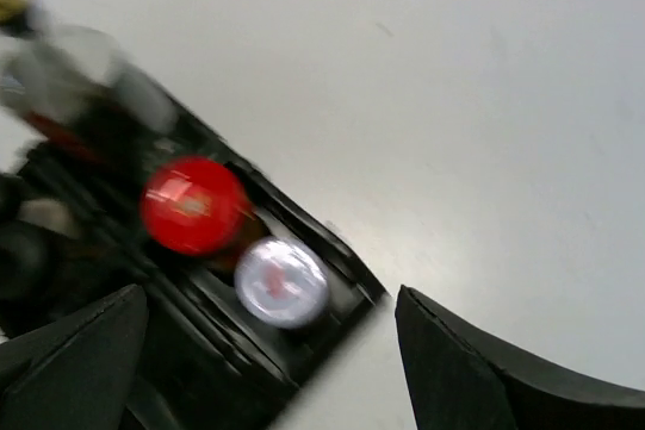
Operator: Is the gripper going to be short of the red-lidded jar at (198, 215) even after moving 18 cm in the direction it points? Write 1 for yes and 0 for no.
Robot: 0
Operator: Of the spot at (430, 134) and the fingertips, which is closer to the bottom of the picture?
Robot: The fingertips are closer to the bottom edge than the spot at (430, 134).
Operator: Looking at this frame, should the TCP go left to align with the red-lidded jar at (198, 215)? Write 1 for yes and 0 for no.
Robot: 1
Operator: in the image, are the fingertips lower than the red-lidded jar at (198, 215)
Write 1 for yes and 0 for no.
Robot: 1.
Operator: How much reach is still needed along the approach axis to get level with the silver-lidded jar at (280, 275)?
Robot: Looks like 11.0 cm.
